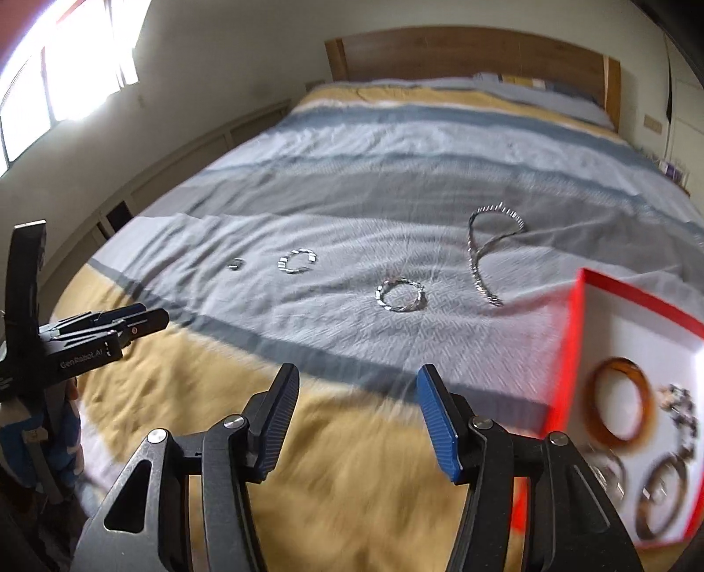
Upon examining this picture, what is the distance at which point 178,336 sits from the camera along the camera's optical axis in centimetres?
24.5

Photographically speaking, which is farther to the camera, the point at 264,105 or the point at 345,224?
the point at 264,105

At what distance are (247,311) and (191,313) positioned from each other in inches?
3.20

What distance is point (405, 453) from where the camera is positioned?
14.6 cm

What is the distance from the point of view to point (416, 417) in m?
0.16

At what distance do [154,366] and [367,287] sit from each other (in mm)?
242

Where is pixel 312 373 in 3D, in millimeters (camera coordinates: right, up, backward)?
(-34, -55, -196)

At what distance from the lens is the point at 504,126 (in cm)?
60.8

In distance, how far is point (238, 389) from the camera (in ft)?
0.64

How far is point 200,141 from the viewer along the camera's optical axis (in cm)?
117.8

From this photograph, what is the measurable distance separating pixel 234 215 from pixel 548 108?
1381 millimetres

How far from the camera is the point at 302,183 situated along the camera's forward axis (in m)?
0.45

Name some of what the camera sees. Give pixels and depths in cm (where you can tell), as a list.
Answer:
- twisted ring [401,296]
- bed [352,185]: 39.4 cm

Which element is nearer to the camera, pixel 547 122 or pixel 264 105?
pixel 547 122

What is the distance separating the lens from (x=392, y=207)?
13.17 inches

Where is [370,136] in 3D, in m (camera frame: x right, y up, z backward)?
(0.032, 0.422, -0.609)

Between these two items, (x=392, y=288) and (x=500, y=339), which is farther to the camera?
(x=392, y=288)

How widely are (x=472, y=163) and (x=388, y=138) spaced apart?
10.14 inches
